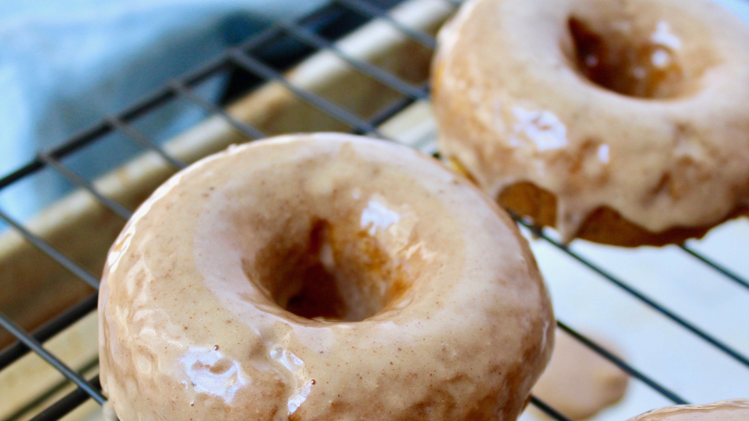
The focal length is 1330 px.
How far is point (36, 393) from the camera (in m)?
0.322
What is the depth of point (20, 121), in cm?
33.4
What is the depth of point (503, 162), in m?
0.284
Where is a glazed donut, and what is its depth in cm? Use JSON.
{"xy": [322, 323], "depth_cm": 23.6}
